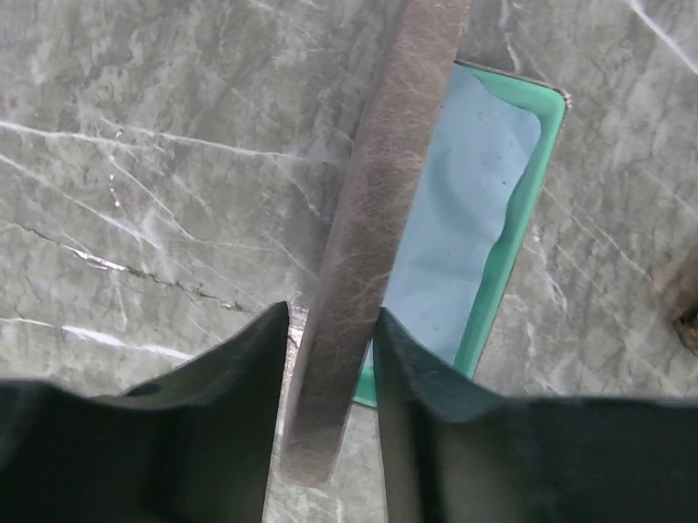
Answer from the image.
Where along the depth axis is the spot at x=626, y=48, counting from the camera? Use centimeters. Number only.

18.6

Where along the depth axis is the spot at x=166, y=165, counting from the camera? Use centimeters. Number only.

20.3

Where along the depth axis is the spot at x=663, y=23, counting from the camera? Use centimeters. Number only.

18.4

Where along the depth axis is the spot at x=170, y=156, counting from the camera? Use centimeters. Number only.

20.2

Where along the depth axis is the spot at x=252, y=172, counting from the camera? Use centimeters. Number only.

20.2

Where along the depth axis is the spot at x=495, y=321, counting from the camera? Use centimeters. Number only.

21.1

